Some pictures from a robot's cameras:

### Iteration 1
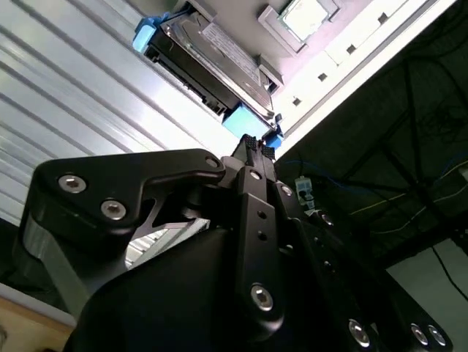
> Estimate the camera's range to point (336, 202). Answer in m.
1.44
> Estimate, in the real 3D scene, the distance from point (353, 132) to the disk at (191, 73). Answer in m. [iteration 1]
1.19
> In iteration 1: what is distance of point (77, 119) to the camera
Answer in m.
0.37

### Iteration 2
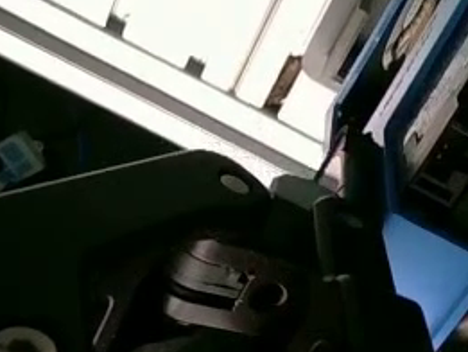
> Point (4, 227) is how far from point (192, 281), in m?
0.03
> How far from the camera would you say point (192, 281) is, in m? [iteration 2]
0.11
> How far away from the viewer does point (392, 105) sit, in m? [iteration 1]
1.16
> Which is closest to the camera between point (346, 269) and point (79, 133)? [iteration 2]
point (346, 269)
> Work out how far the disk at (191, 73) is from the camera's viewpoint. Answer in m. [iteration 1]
0.18
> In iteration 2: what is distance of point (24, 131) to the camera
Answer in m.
1.33
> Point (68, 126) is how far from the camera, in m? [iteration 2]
1.31
